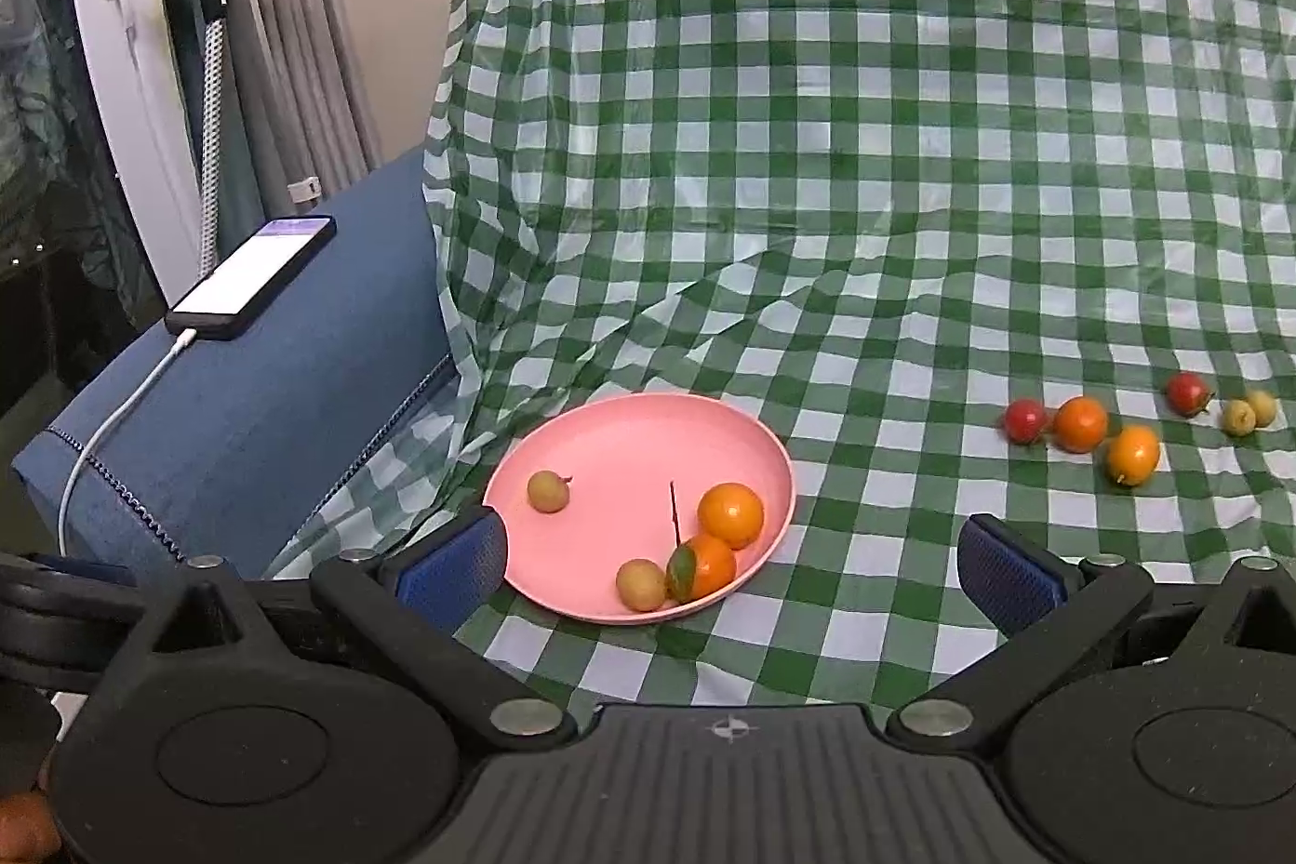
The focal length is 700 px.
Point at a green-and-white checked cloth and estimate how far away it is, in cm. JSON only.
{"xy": [867, 147], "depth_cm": 67.9}
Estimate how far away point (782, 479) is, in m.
0.435
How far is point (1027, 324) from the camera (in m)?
0.565
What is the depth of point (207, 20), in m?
0.606
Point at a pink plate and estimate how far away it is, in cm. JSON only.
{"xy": [619, 449], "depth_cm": 48.9}
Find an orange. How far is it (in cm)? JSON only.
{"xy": [732, 516], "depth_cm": 39.8}
